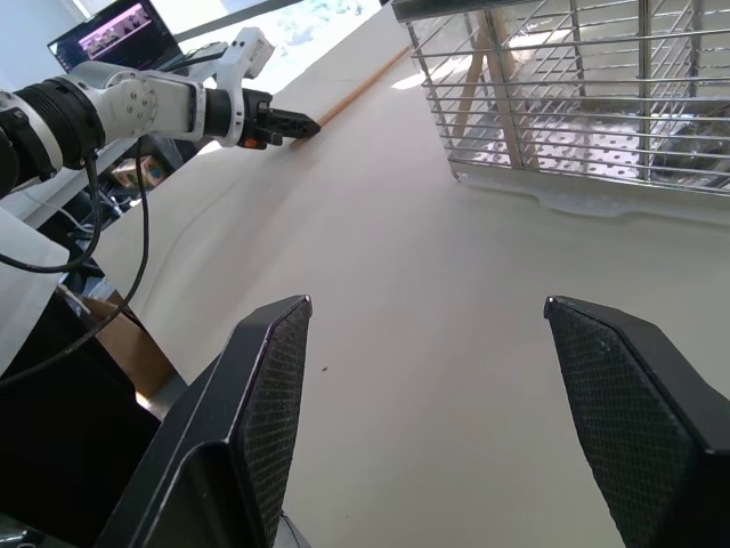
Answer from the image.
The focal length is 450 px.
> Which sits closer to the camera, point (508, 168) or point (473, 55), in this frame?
point (473, 55)
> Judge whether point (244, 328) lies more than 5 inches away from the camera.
nope
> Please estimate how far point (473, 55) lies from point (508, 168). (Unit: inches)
3.2
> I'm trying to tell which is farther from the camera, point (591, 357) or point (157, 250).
point (157, 250)
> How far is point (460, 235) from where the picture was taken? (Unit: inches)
12.6
